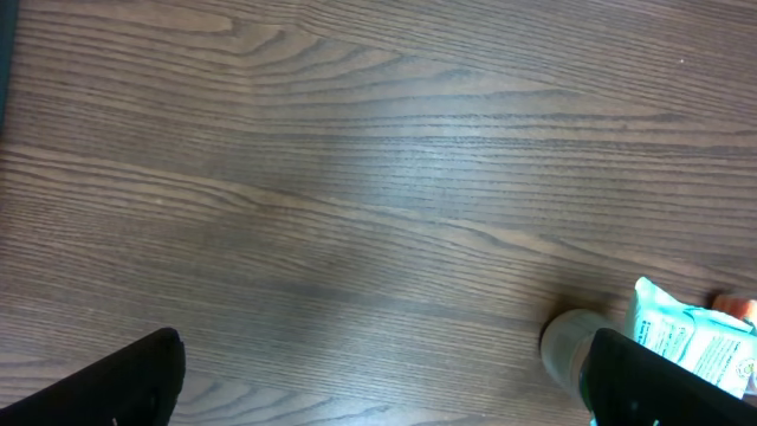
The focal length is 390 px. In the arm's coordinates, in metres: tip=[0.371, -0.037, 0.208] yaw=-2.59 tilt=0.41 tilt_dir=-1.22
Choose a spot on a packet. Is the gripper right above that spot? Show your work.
Packet: pixel (692, 335)
Where the gripper would land: (355, 240)
Offset right in the picture ≈ 0.189 m
Offset up in the picture ≈ -0.041 m
Picture right, in the arm's axes = (cos(yaw), sin(yaw)) = (cos(-2.59), sin(-2.59)) = (-0.852, -0.524)
Picture up, in the arm's axes = (-sin(yaw), cos(yaw)) = (0.524, -0.852)
Move = offset right * picture right + offset up * picture up = 0.189 * (-0.852, -0.524) + (-0.041) * (0.524, -0.852) = (-0.183, -0.064) m
Target = tip + move = (0.371, -0.037) + (-0.183, -0.064) = (0.188, -0.101) m
Length of the move = sqrt((-0.183)^2 + (-0.064)^2) = 0.194 m
Lined up (within 0.02 m)? 0.194 >= 0.02, so no
